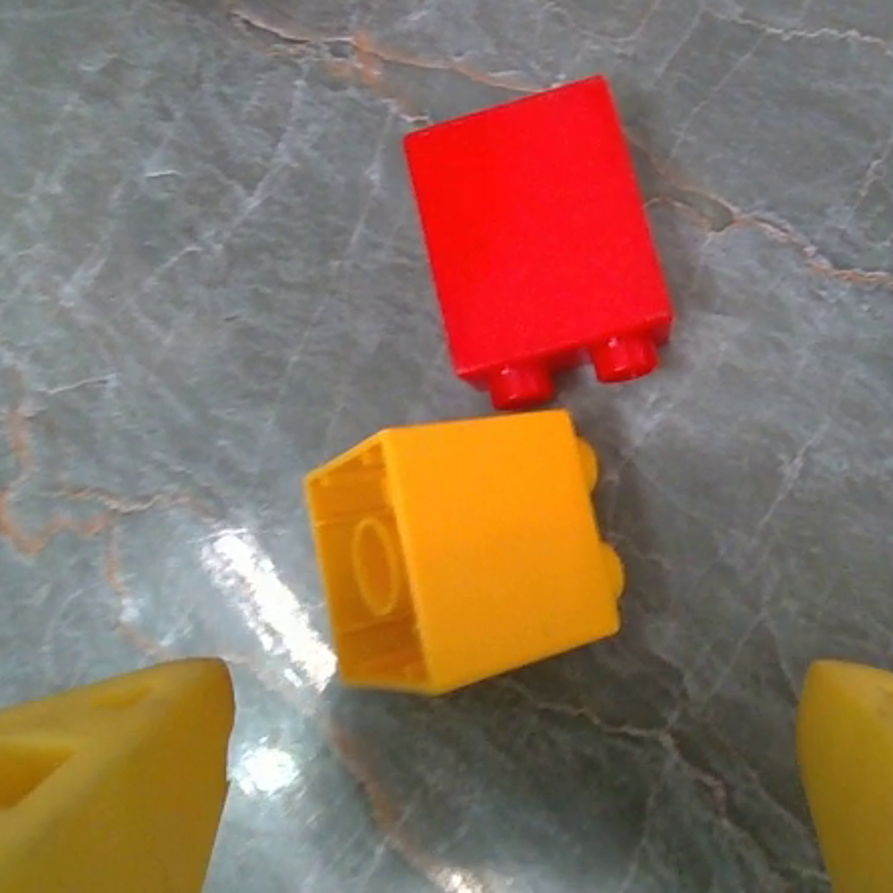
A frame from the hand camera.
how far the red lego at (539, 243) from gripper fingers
6.1 cm.
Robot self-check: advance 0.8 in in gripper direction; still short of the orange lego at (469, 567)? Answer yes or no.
No.
